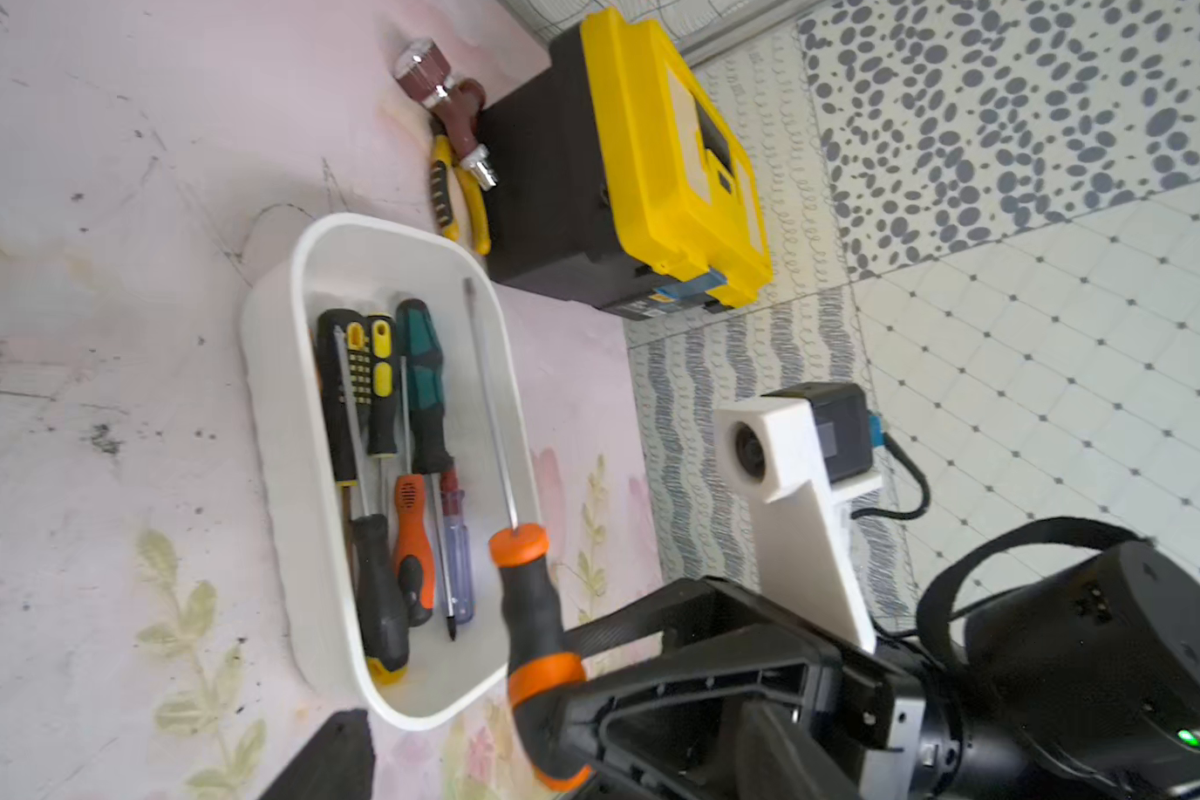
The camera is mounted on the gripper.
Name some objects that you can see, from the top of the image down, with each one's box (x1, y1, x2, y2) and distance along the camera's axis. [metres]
1. black and yellow toolbox: [479, 9, 773, 318], 0.426 m
2. yellow pliers: [428, 118, 491, 256], 0.463 m
3. white plastic bin: [241, 214, 540, 730], 0.350 m
4. green and black screwdriver: [394, 298, 474, 639], 0.378 m
5. black screwdriver: [314, 309, 370, 497], 0.324 m
6. black screwdriver: [366, 315, 399, 458], 0.356 m
7. black screwdriver: [338, 338, 408, 684], 0.323 m

